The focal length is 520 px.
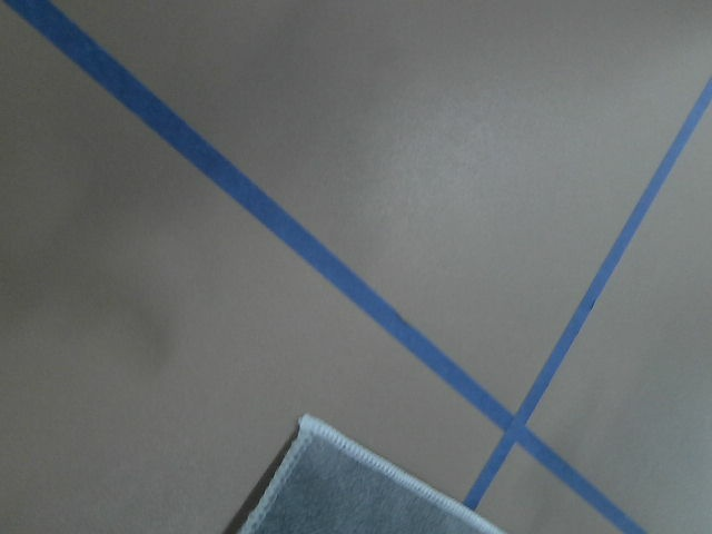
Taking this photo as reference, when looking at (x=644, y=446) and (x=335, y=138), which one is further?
(x=644, y=446)

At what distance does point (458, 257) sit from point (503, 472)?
0.403ft

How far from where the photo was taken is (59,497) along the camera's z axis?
18.9 cm

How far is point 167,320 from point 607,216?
0.813ft

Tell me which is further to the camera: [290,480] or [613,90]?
[613,90]

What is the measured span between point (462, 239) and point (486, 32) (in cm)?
10.2

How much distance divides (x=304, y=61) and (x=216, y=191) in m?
0.07

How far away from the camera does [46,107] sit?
0.18 metres

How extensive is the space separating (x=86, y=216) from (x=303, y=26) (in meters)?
0.11

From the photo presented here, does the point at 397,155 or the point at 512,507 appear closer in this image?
the point at 397,155

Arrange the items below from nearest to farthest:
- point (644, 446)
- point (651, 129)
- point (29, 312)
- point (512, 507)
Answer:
point (29, 312)
point (512, 507)
point (651, 129)
point (644, 446)

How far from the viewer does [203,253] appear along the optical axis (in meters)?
0.20

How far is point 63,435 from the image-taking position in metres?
0.19

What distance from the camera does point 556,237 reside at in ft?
0.94

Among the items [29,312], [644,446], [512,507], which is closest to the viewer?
[29,312]

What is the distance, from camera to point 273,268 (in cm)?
21.7

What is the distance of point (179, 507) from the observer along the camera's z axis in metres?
0.21

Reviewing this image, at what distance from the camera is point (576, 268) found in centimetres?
29.4

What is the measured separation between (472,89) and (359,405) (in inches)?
6.37

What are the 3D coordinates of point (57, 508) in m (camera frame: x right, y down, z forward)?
(-0.110, 0.088, 0.189)

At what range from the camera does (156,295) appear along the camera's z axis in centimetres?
19.7

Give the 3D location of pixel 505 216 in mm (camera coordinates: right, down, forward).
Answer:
(78, -28, 269)

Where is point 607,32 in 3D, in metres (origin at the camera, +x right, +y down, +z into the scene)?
(0.142, -0.133, 0.290)
